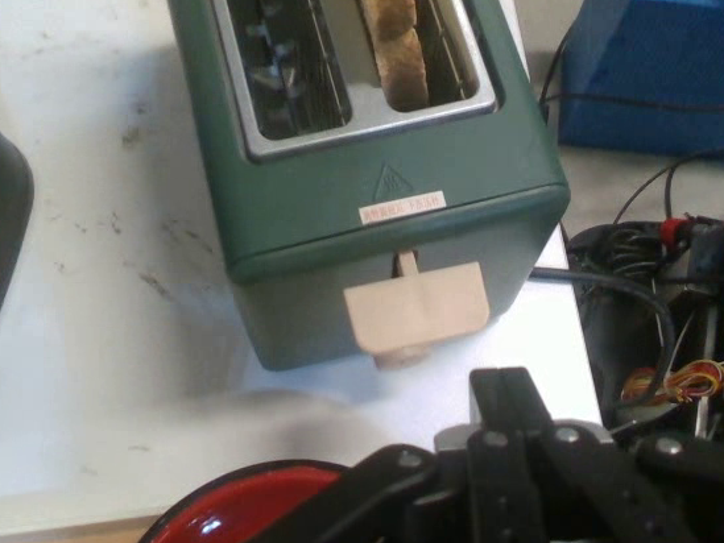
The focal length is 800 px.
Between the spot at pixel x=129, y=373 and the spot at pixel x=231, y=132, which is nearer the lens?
The spot at pixel x=231, y=132.
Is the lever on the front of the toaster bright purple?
No, the lever on the front of the toaster is a beige or light tan color.
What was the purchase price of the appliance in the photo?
The purchase price cannot be determined from the photo.
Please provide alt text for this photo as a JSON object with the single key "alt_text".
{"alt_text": "A kitchen appliance on a white table, viewed from above, with a robotic gripper in the foreground and cables to the right."}
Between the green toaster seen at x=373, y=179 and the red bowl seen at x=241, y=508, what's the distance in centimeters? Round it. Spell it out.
Sixteen centimetres.
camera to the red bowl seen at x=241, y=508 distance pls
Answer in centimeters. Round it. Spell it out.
Thirty-four centimetres.
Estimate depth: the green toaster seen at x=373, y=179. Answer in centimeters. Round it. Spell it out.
Twenty-eight centimetres.
